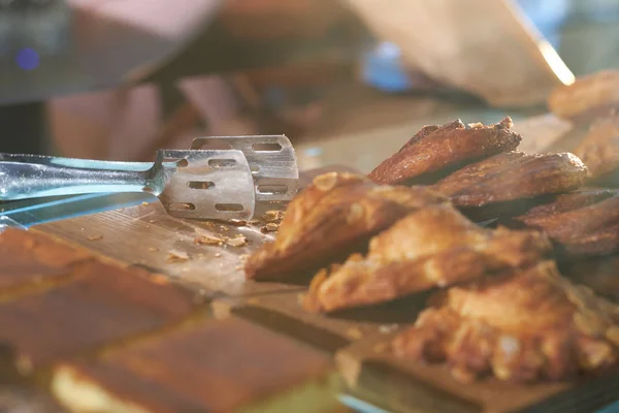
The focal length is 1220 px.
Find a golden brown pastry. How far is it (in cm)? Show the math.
Position in the image: (422, 259)
Endpoints: (311, 288), (542, 234)
Span in the image = sqrt((542 - 311)**2 + (288 - 234)**2) = 237 px
Actual span ~ 13.5 cm
Distance from the camera = focal length * actual span / span in the image = 1220 * 13.5 / 237 = 69.5 cm
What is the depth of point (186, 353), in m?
0.61
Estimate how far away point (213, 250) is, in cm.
84.7
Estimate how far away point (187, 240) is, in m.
0.87
